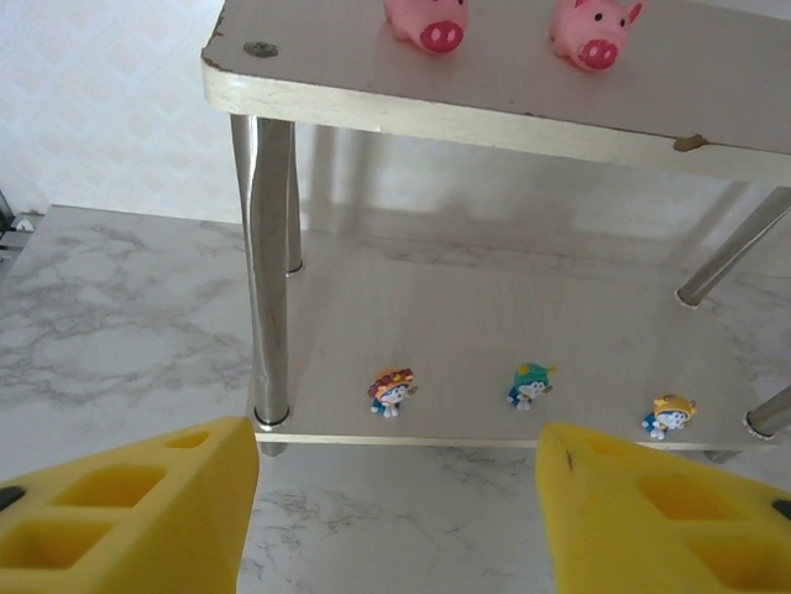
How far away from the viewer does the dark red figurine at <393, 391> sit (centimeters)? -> 37.4 centimeters, roughly.
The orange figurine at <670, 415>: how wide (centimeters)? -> Somewhere near 3.0 centimeters.
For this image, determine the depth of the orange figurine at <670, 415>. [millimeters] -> Looks like 413 millimeters.
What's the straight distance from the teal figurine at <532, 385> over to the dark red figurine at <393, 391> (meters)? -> Around 0.120 meters.
